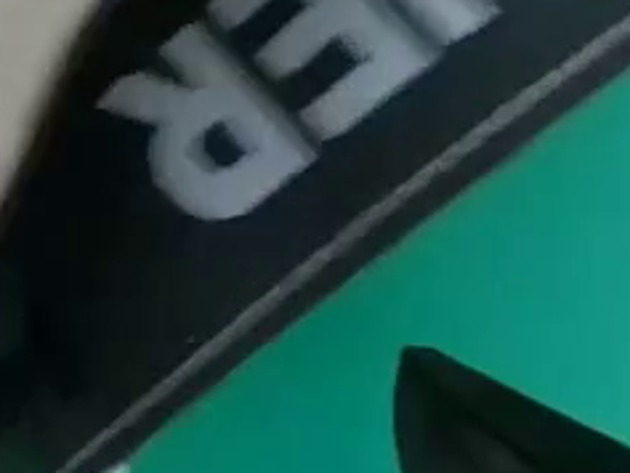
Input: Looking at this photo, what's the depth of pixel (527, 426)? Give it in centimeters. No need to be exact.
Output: 9 centimeters.
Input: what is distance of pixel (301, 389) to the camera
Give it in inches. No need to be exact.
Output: 7 inches.
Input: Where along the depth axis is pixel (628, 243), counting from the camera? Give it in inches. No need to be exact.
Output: 8 inches.
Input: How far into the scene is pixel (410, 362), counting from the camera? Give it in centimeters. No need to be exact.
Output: 10 centimeters.
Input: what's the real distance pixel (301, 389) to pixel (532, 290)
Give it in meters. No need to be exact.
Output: 0.05 meters.
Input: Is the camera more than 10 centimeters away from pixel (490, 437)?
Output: No.
